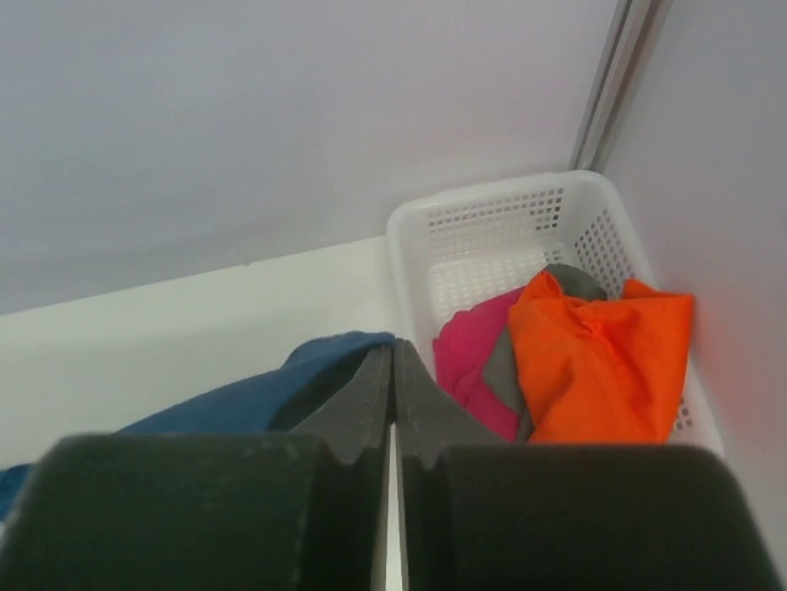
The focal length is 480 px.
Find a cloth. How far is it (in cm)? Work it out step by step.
Position in the image: (599, 363)
Edges: (516, 355), (685, 367)
Span in pixels = √((685 - 516)² + (367 - 355)²) = 169 px
Actual span ≈ 15.4 cm
Distance from the camera = focal length · actual span / span in pixels = 480 · 15.4 / 169 = 43.7 cm
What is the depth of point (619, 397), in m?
0.447
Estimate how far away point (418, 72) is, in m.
0.443
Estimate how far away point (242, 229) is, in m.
0.612
